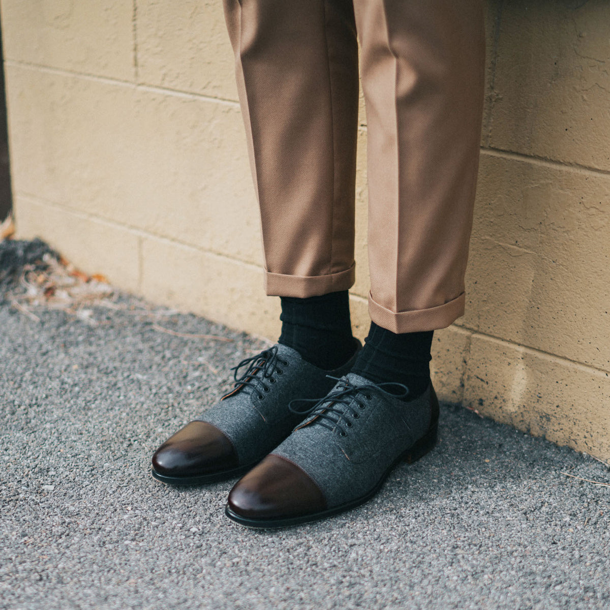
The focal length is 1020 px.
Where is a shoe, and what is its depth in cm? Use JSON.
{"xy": [336, 454], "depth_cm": 112.5}
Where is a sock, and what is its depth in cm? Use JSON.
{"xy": [396, 359], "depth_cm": 115.8}
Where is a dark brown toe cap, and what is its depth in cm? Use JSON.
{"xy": [275, 492], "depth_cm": 108.6}
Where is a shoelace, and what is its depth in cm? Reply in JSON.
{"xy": [344, 399], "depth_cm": 116.5}
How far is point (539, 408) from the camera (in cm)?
130.1
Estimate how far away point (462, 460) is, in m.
1.250
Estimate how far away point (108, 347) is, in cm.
156.2
